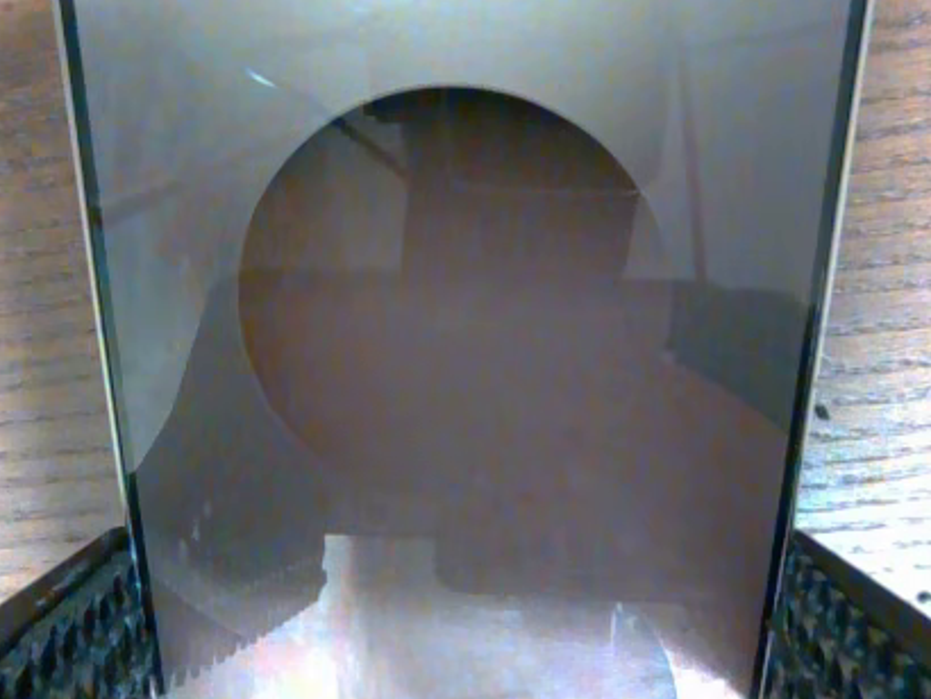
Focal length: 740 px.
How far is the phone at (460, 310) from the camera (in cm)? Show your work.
True span ~ 8.0 cm
Edge pixels: (98, 310), (823, 310)
Span in the image = 823 - 98 = 725 px
Distance from the camera = focal length * true span / span in the image = 740 * 8.0 / 725 = 8.2 cm
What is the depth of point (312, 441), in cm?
8.5
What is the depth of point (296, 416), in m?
0.085
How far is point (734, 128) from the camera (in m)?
0.075
